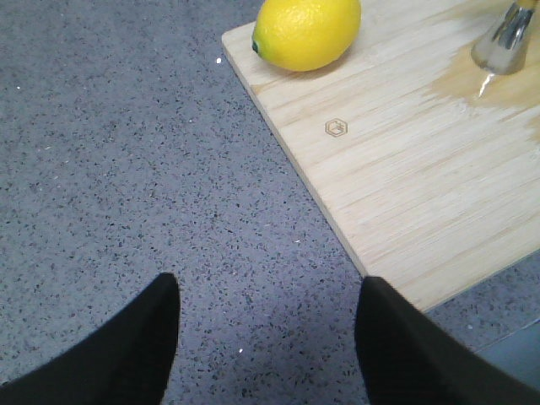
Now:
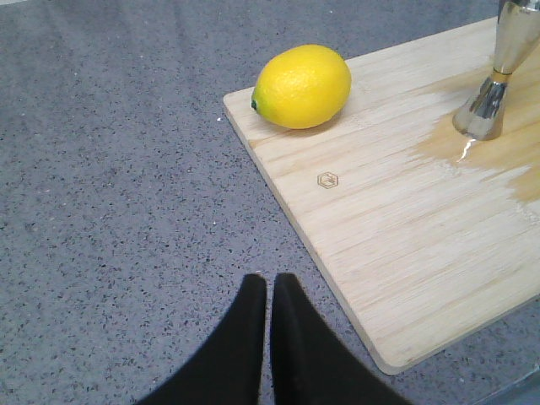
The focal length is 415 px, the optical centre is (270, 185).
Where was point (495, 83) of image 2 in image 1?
[521, 9]
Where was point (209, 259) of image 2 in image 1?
[217, 214]
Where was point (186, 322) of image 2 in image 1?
[197, 278]
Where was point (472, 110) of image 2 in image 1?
[494, 40]
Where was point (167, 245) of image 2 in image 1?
[174, 201]
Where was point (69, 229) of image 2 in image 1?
[74, 188]
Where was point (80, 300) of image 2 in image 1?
[92, 260]
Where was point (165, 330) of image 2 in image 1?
hidden
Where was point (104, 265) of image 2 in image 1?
[112, 223]
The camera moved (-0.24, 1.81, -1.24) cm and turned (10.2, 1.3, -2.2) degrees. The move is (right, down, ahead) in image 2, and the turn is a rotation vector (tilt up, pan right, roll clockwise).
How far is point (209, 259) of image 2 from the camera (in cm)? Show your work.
Same point in image 1: (217, 214)
Lens distortion: small
Without the rotation = (217, 214) rotated by (-10.2, -1.3, 2.2) degrees = (203, 288)
Disparity in y = 288 - 259 = 29 px
Pixels from centre = 288 - 185 = 103 px
Depth = (focal length * move down - pixels from centre * move ahead) / disparity = (415 * 1.81 - 103 * (-1.24)) / 29 = (751.15 - (-127.72)) / 29 = 878.87 / 29 = 30.3 cm
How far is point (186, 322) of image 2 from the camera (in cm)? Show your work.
Same point in image 1: (197, 278)
Lens distortion: small
Without the rotation = (197, 278) rotated by (-10.2, -1.3, 2.2) degrees = (177, 357)
Disparity in y = 357 - 322 = 35 px
Pixels from centre = 357 - 185 = 172 px
Depth = (focal length * move down - pixels from centre * move ahead) / disparity = (415 * 1.81 - 172 * (-1.24)) / 35 = (751.15 - (-213.28)) / 35 = 964.43 / 35 = 27.6 cm
